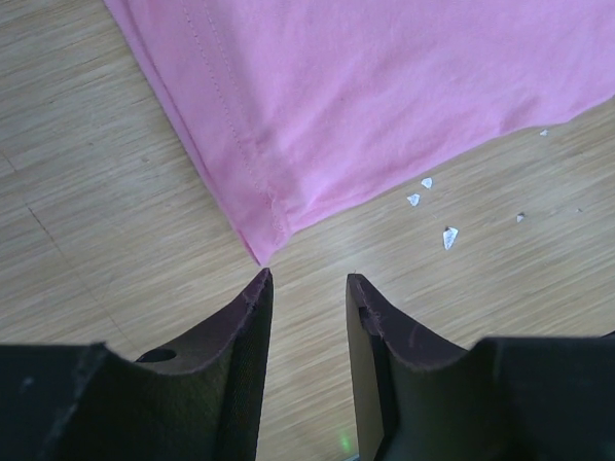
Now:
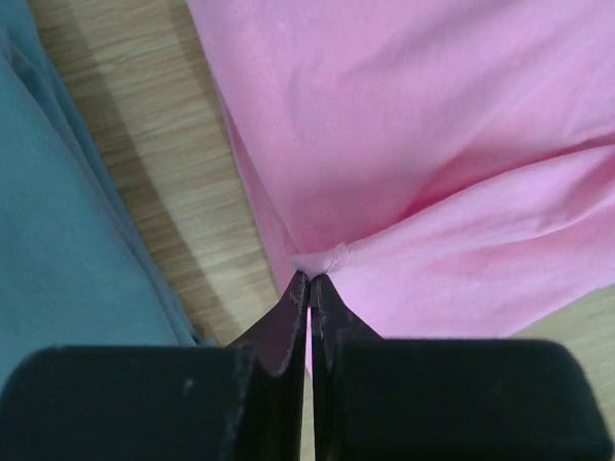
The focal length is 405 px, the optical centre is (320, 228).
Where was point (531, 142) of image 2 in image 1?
out of view
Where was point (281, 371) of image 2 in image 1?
on the gripper
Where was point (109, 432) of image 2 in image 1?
on the gripper
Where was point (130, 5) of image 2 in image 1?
out of view
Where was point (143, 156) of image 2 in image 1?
out of view
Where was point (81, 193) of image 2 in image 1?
out of view
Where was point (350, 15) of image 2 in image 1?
out of view
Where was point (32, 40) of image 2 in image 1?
out of view
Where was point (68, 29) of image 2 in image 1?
out of view
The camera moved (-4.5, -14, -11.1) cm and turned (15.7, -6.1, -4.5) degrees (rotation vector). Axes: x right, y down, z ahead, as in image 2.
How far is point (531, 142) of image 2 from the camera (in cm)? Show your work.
In image 1: out of view, so can't triangulate
Estimated depth ≈ 20.2 cm
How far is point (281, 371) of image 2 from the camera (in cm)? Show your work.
In image 1: it moves with the camera, so can't triangulate
Estimated depth ≈ 4.1 cm
